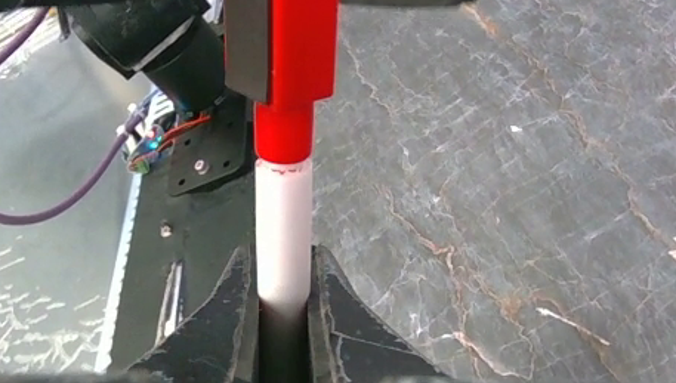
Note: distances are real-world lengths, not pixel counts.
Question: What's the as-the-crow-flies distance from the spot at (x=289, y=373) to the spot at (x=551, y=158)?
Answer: approx. 11 in

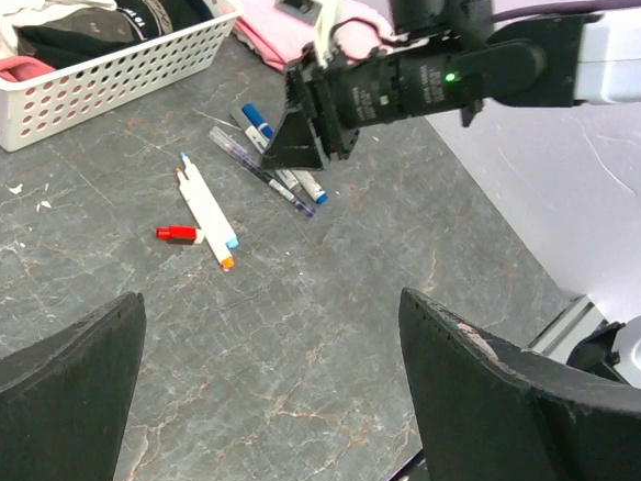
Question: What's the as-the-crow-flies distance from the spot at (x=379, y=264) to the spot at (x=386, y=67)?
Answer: approx. 9 in

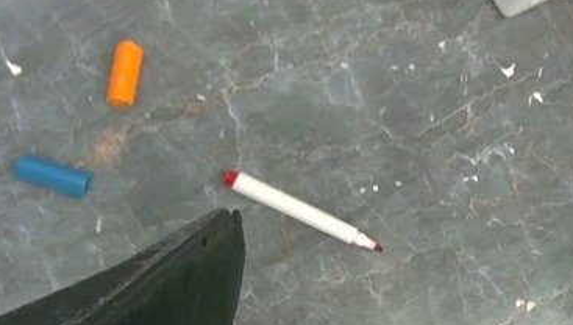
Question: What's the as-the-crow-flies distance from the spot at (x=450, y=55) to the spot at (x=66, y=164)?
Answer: approx. 8 in

